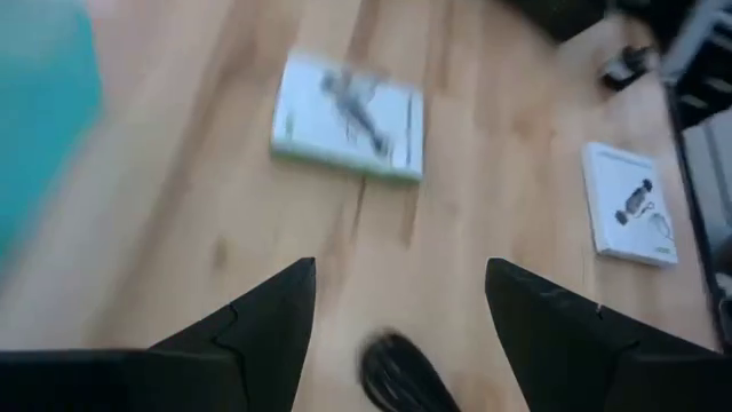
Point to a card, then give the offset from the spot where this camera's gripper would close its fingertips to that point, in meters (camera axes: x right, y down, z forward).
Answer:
[349, 118], offset (-0.025, -0.088, 0.170)

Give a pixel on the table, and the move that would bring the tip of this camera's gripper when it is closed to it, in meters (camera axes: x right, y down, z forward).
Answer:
(492,172), offset (0.099, -0.052, 0.218)

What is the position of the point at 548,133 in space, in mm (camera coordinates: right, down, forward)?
(180, -77, 370)

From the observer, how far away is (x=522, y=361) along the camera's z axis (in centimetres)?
8.6

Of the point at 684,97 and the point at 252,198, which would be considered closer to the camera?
the point at 252,198

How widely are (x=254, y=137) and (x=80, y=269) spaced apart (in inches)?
5.07

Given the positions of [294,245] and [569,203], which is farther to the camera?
[569,203]

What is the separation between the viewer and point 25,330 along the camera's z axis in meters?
0.183

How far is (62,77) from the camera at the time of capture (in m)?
0.198

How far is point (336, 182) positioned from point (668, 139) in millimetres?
421

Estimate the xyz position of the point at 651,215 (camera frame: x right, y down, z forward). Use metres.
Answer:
(0.274, 0.006, 0.356)

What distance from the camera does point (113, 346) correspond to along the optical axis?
0.631ft

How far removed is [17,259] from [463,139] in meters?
0.315

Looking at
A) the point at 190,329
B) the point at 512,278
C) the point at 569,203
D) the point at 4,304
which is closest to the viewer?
the point at 190,329

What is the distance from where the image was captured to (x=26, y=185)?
20.0 cm

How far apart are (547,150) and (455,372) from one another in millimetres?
232

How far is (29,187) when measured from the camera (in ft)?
0.661

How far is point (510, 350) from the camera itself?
9.2 centimetres

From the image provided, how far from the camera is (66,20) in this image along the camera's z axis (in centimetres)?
18.7
